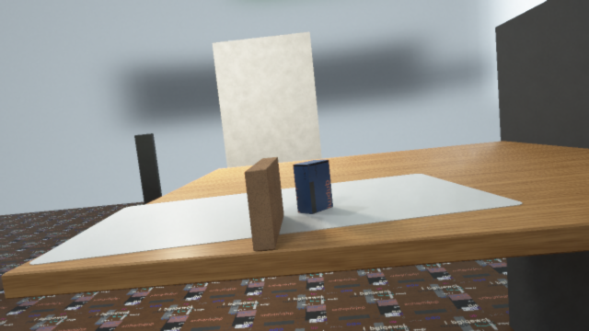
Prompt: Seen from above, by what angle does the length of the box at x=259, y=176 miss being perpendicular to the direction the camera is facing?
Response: 88 deg

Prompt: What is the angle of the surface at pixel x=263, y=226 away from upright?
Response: 0 deg

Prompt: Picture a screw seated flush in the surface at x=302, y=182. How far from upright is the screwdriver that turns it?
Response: 90 deg

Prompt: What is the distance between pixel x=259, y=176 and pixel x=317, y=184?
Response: 0.169 m

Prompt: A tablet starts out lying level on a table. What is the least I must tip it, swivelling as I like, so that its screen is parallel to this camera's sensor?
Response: 84 deg

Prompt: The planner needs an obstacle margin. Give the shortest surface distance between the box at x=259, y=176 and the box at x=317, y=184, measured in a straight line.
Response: 0.021 m

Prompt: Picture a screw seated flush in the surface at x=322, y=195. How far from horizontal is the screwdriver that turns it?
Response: 0 deg

